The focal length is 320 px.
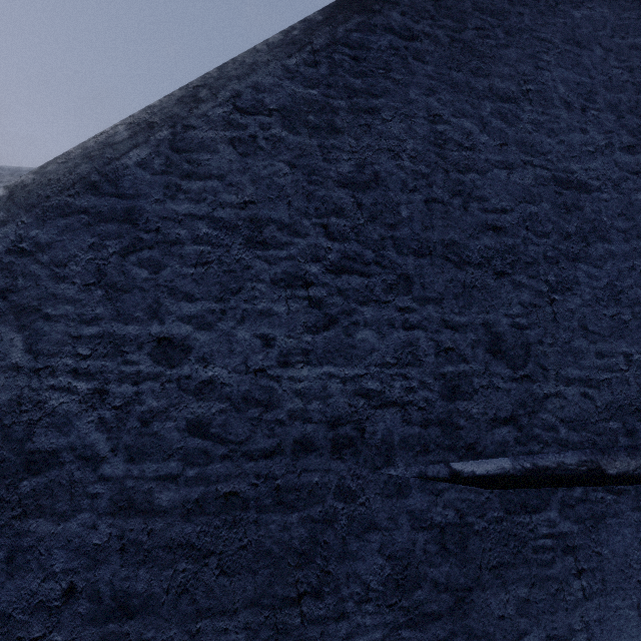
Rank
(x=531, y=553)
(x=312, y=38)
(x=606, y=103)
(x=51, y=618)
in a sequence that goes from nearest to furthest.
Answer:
(x=51, y=618) → (x=531, y=553) → (x=312, y=38) → (x=606, y=103)

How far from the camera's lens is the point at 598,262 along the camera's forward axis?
2631 millimetres

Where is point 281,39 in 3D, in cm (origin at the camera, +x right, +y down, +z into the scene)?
(-31, -225, 257)

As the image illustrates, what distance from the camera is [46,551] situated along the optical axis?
5.60 ft

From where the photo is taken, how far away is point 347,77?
8.32ft

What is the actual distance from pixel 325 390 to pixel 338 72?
2.45m

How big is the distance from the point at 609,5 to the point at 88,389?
565cm

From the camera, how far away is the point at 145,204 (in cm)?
210

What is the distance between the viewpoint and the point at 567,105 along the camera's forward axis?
288 cm

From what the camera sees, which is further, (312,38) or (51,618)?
(312,38)

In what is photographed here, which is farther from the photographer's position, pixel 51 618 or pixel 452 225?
pixel 452 225

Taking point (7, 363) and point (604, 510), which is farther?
point (604, 510)

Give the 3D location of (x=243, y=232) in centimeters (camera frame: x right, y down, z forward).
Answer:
(-52, -59, 218)

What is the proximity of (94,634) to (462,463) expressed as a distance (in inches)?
90.5

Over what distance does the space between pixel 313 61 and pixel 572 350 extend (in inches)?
118

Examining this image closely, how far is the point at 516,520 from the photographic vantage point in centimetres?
216

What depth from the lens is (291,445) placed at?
200cm

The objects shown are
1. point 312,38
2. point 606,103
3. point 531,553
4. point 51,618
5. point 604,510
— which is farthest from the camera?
point 606,103

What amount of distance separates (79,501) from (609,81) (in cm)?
534

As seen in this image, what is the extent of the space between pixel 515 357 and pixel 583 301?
2.61 ft

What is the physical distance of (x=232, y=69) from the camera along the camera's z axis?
8.00 ft

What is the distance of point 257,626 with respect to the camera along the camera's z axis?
1.81 metres

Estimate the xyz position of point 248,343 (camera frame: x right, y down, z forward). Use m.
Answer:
(-0.46, 0.14, 2.05)
